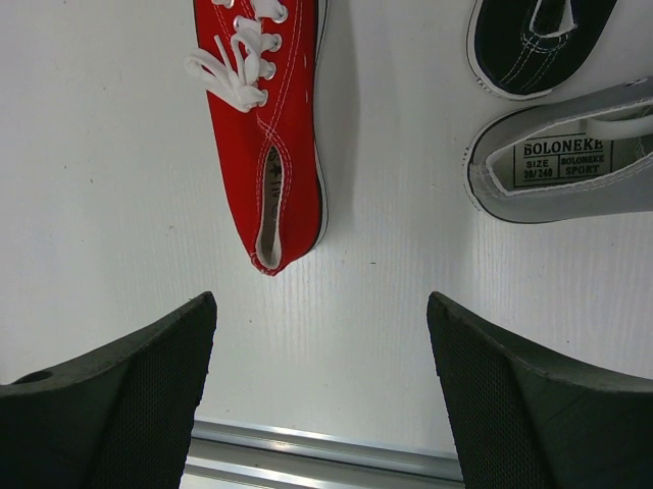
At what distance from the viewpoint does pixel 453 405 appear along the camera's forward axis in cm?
11.8

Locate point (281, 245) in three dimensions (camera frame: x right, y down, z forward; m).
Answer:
(-0.024, -0.001, 0.224)

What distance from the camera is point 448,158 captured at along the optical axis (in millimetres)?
254

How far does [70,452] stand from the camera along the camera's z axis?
6.5 centimetres

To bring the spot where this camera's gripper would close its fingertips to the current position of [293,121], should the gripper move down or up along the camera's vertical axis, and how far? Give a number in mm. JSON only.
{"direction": "up", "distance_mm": 90}

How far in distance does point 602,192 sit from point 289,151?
157 millimetres

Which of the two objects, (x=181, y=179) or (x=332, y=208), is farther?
(x=181, y=179)

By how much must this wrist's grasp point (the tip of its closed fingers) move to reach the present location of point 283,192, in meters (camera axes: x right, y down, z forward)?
(-0.021, -0.051, 0.071)

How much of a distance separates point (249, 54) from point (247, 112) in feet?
0.112

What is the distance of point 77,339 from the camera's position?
0.371m

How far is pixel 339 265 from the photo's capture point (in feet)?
0.943

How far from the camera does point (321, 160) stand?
0.904 ft

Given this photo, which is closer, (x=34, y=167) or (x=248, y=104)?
(x=248, y=104)

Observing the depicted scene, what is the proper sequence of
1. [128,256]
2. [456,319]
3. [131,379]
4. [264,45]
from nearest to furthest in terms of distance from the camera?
1. [131,379]
2. [456,319]
3. [264,45]
4. [128,256]

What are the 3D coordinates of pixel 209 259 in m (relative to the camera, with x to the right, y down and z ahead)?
(-0.091, 0.010, 0.315)

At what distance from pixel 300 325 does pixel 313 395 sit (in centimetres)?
5.9

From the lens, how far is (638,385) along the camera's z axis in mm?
63

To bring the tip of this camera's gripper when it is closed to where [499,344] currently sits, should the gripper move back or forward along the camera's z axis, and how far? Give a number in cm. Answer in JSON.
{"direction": "back", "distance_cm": 5.7}

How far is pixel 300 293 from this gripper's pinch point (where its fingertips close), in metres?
0.153

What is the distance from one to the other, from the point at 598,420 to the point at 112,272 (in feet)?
1.195

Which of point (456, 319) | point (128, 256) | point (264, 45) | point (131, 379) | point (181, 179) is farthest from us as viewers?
point (128, 256)

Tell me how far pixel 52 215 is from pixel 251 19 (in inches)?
9.96

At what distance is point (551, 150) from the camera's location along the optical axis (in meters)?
0.223

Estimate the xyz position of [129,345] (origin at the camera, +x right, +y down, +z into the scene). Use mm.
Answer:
(-47, 24, 95)

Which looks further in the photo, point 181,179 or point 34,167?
point 34,167

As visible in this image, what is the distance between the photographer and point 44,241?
358 mm

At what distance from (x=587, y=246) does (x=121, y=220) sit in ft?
1.125
